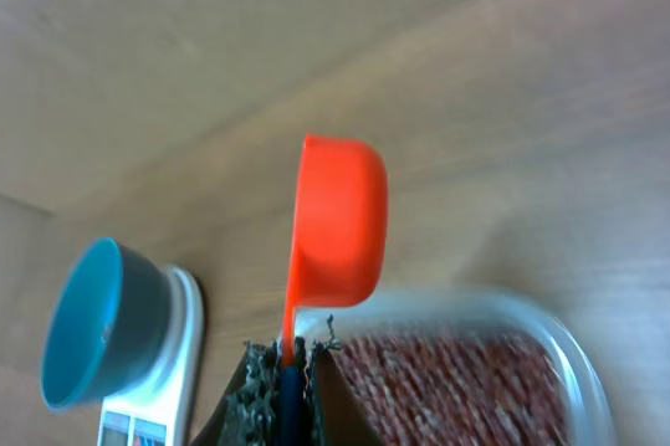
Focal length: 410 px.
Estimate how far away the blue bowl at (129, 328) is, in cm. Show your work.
Real size ~ 13.8 cm
Opposite edges: (80, 403), (135, 254)
Apparent size = sqrt((135 - 80)**2 + (403 - 254)**2) = 159 px
Depth = focal length * real size / apparent size = 410 * 13.8 / 159 = 35.6 cm
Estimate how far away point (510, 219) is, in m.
0.249
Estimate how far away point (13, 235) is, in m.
1.002
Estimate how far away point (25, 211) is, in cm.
102.2
